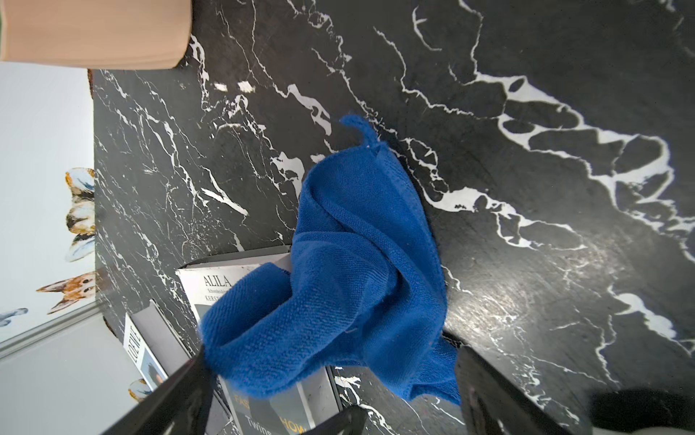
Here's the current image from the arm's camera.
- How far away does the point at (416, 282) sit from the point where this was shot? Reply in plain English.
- About 16.3 centimeters.
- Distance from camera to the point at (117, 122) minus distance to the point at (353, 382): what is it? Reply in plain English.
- It's 10.3 centimeters deeper.
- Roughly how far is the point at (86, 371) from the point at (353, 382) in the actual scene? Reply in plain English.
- Close to 85.5 centimeters.
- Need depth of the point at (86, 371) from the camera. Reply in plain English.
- 67.1 centimeters or so.
